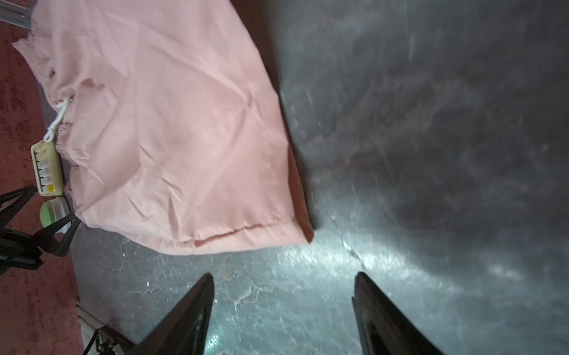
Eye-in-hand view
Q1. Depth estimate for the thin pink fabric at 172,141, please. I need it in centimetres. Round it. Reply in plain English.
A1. Looking through the camera, the thin pink fabric at 172,141 is about 17 centimetres away.

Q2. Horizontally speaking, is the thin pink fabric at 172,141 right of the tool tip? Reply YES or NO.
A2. NO

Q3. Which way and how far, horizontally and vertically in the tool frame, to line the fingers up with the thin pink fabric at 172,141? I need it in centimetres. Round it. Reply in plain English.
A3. Aligning the claw with the thin pink fabric at 172,141 in the tool frame takes 9 centimetres to the left and 3 centimetres up.

